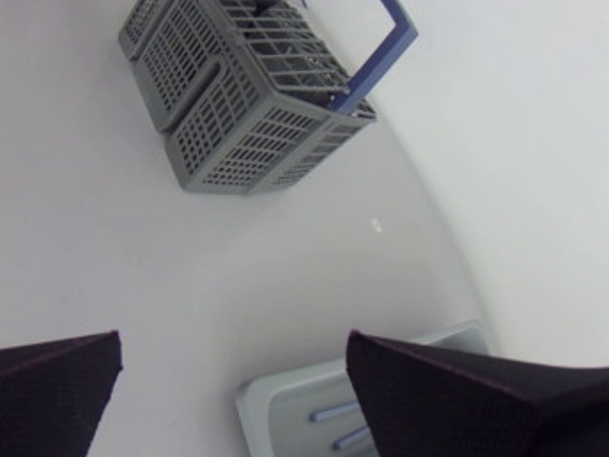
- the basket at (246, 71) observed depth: 9.8in
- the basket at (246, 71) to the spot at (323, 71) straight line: 2.9in
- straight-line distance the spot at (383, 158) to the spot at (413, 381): 24.8in
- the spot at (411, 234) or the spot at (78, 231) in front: The spot at (78, 231)
